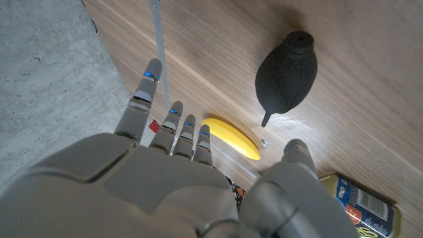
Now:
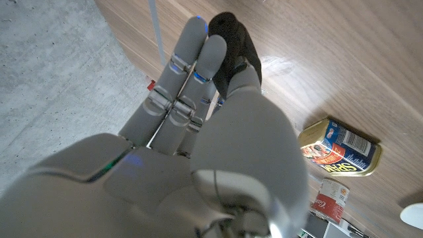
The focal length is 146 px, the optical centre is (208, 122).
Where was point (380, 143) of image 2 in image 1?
[396, 205]
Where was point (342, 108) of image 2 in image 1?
[350, 166]
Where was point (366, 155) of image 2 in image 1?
[385, 219]
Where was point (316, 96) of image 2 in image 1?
[321, 153]
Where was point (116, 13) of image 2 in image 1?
[128, 66]
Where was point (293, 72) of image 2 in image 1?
[297, 129]
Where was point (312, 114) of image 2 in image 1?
[318, 168]
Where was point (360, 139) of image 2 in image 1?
[375, 200]
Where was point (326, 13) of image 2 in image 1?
[325, 88]
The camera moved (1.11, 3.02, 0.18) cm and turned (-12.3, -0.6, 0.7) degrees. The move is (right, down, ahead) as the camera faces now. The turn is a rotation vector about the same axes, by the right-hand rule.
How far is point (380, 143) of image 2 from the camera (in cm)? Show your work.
Match in image 1: (396, 205)
Lens distortion: small, but non-square pixels can throw off triangulation
Depth by eye: about 23.3 cm
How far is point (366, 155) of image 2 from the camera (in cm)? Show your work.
Match in image 1: (385, 219)
Lens distortion: small, but non-square pixels can throw off triangulation
Depth by eye: about 22.2 cm
